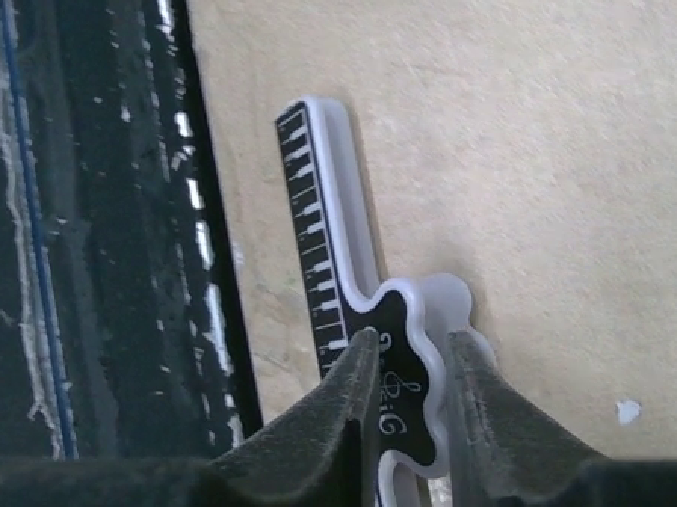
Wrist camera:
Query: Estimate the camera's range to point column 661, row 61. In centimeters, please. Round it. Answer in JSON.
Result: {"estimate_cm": 14}
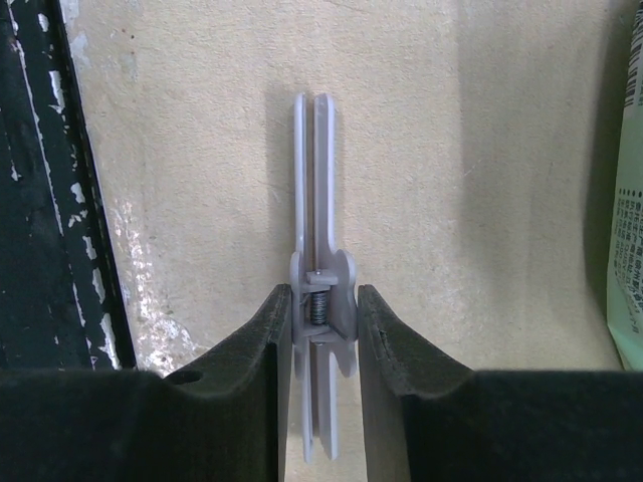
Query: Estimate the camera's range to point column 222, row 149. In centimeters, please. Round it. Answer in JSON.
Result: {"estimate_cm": 17}
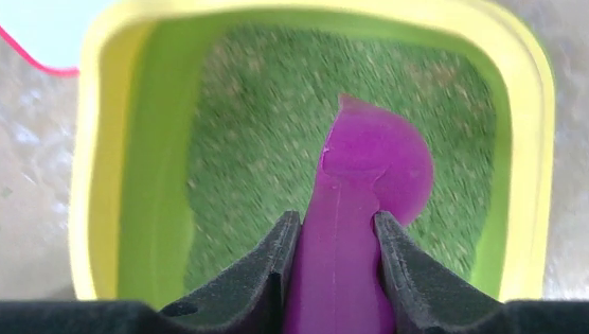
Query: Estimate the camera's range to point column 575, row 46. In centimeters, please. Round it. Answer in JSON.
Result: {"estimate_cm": 33}
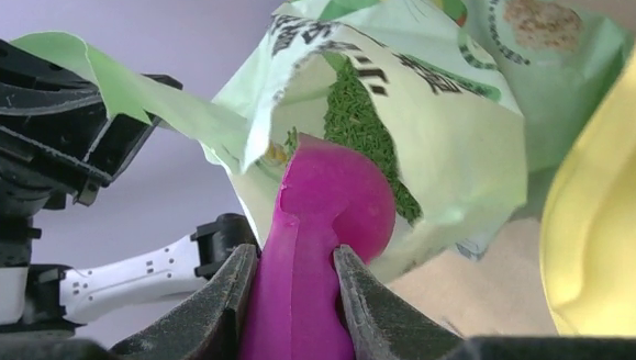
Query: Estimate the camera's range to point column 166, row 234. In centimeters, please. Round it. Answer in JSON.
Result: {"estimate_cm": 89}
